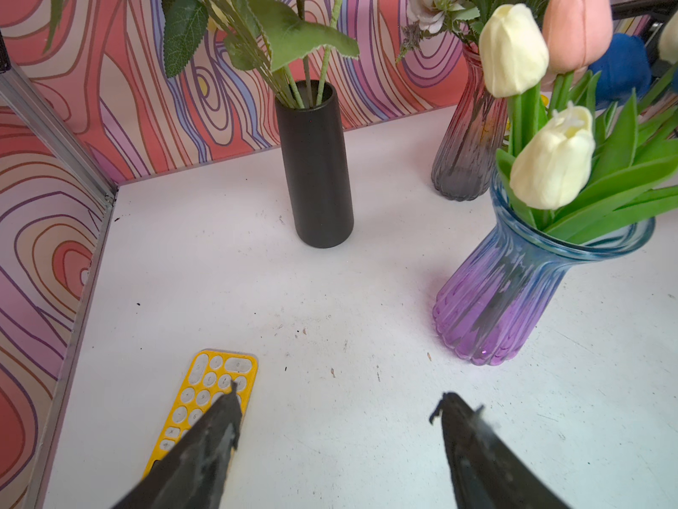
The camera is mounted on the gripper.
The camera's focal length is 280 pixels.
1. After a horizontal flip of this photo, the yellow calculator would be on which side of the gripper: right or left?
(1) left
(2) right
(2) right
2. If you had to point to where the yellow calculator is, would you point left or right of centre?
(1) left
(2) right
(1) left
